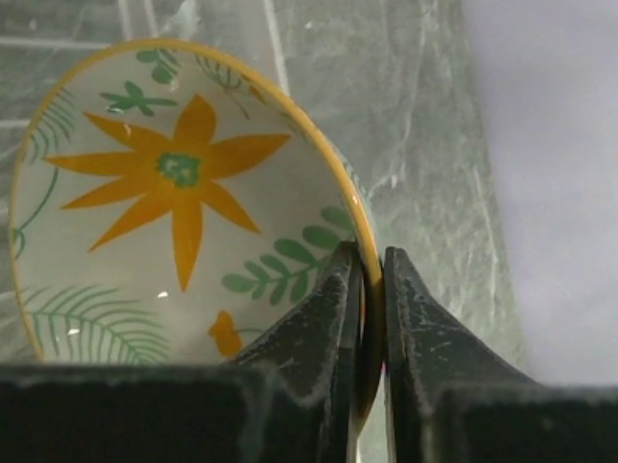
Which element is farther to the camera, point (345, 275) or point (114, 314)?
point (114, 314)

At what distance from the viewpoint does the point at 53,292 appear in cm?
18.4

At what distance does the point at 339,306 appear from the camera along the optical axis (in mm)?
106

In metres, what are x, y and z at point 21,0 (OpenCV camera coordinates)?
(-0.115, -0.093, 0.252)

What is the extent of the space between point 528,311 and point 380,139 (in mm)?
315

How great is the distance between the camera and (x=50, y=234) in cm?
18.4

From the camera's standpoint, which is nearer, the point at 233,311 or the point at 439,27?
the point at 233,311

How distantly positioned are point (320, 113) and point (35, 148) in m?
0.241

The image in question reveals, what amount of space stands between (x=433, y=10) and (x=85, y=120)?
44.7 centimetres

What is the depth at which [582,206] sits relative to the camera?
1.981ft

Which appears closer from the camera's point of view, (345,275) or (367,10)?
(345,275)

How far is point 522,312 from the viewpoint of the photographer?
644mm

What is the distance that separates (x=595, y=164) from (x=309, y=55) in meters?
0.351

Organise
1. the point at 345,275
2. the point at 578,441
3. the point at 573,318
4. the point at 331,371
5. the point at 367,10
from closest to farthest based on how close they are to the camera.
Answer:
the point at 578,441 → the point at 331,371 → the point at 345,275 → the point at 367,10 → the point at 573,318

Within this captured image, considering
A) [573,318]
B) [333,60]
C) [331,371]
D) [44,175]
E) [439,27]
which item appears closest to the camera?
[331,371]

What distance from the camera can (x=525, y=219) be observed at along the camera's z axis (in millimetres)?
645

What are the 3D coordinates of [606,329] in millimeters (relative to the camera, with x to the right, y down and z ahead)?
(311, 104, 615)

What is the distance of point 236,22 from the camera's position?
0.345 meters

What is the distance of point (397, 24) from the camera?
0.488m

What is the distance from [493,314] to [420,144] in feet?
0.633

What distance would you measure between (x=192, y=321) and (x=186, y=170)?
43 millimetres

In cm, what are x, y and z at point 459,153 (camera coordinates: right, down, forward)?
(14.1, -7.3, 55.6)

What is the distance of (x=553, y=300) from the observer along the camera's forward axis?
0.645 m
